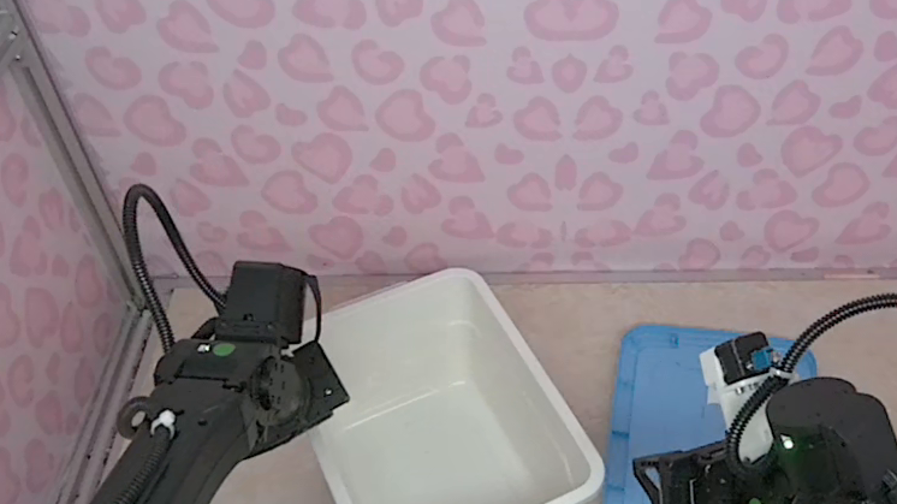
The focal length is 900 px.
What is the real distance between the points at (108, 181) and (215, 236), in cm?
14.6
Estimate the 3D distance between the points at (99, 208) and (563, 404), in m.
0.673
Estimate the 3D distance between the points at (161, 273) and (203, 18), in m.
0.410
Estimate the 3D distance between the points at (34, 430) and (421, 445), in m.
0.447
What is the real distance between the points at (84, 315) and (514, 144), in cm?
59.0
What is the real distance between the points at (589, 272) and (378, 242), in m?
0.297
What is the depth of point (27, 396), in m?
1.028
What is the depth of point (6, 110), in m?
0.982
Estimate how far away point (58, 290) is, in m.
1.095
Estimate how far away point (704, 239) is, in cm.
122.9
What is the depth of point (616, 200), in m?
1.171
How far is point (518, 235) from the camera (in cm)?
121.4
